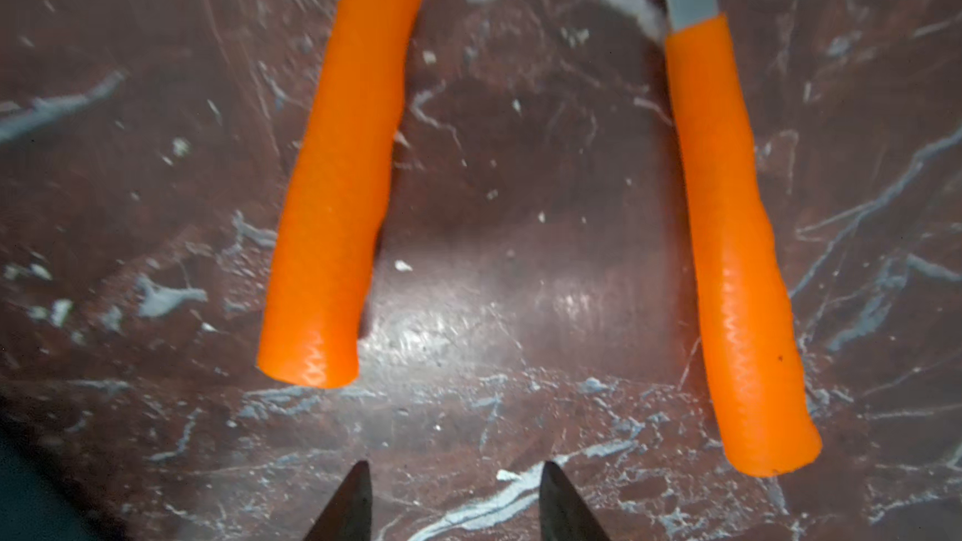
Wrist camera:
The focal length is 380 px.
> Please say if the orange-handled sickle at (338, 187) is on the left or right of the tool.
Options: right | left
left
> Give me the depth of the orange-handled sickle at (338, 187).
Options: 103 mm | 168 mm | 39 mm | 64 mm
103 mm
